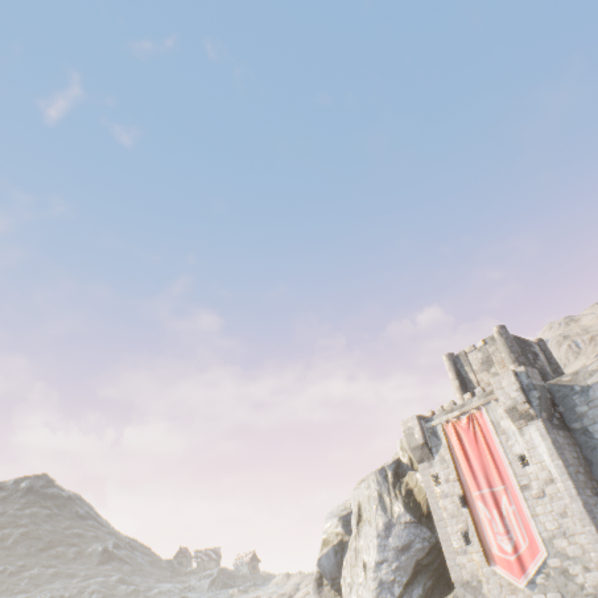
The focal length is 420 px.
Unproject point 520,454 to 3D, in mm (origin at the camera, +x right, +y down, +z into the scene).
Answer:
(12389, 8710, 24933)

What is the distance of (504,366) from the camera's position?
1259 inches

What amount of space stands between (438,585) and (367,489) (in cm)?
809

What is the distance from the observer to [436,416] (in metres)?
29.6

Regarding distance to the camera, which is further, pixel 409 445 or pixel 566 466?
pixel 409 445

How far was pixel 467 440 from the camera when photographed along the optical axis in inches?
1073

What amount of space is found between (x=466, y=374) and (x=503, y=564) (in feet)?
43.4

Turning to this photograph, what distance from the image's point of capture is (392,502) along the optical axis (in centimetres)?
3238

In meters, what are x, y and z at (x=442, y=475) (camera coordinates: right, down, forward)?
(9.14, 11.31, 28.36)

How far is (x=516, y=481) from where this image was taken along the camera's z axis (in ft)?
81.2

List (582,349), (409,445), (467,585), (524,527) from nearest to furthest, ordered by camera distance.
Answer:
(524,527) → (467,585) → (409,445) → (582,349)

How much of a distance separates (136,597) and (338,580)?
63.5m

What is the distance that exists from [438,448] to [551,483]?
688cm

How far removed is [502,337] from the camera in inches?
1264

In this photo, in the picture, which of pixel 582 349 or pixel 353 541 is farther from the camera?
pixel 582 349

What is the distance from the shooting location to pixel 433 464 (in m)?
29.0

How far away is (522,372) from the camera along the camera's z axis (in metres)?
25.7

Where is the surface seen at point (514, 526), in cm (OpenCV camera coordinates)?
(1160, 1228, 2431)

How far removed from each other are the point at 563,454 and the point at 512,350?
9.05 meters

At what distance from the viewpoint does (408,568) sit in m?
29.6

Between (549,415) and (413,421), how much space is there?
8.43 metres

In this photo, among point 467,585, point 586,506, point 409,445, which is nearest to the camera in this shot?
point 586,506
